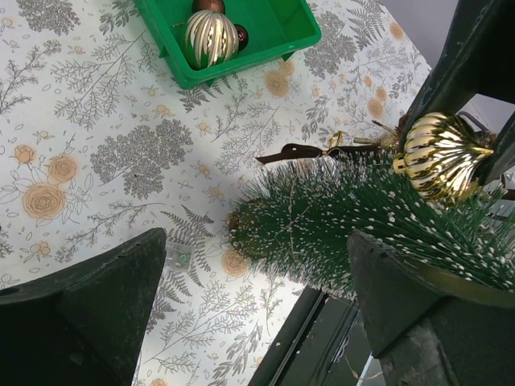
> Tapping the gold ribbed ornament at (442, 156) on its right side as the camera sees it: will that move the gold ribbed ornament at (442, 156) away from the dark red ball at (242, 32)?
A. yes
B. no
B
> Seen from the camera, in which direction would pushing the dark red ball at (242, 32) sideways first bring it nearer to the gold ribbed ornament at (442, 156): left or right?
A. left
B. right
B
> A list sorted from nearest to farthest from the camera puts the dark red ball at (242, 32) before the gold ribbed ornament at (442, 156). Is that order correct or wrong?
A. wrong
B. correct
A
